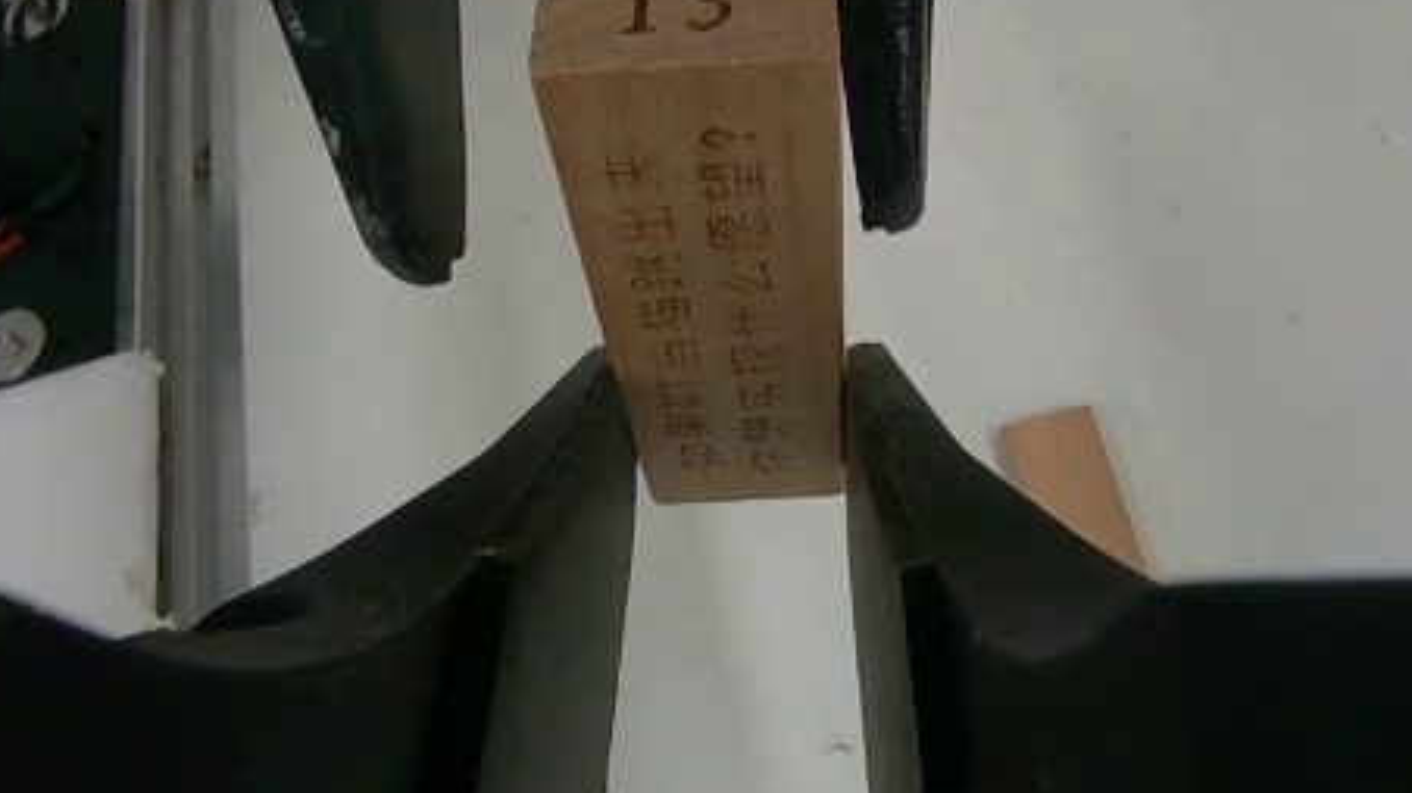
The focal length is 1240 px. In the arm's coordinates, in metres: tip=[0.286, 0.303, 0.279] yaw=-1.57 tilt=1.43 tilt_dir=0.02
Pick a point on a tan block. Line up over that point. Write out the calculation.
Tan block: pixel (688, 176)
Going straight down, the gripper lands at: (744, 374)
Error right in the picture ≈ 0.002 m
Error up in the picture ≈ -0.002 m
Picture right, in the arm's axes = (cos(yaw), sin(yaw)) = (cos(-1.57), sin(-1.57)) = (0.001, -1.000)
Picture up, in the arm's axes = (-sin(yaw), cos(yaw)) = (1.000, 0.001)
Move = error right × picture right + error up × picture up = 0.002 × (0.001, -1.000) + (-0.002) × (1.000, 0.001) = (-0.002, -0.002) m
Goal = tip + move = (0.286, 0.303) + (-0.002, -0.002) = (0.284, 0.301) m
Distance to move = √((-0.002)² + (-0.002)²) = 0.003 m
Already lined up (within 0.02 m)? 0.003 < 0.02, so yes
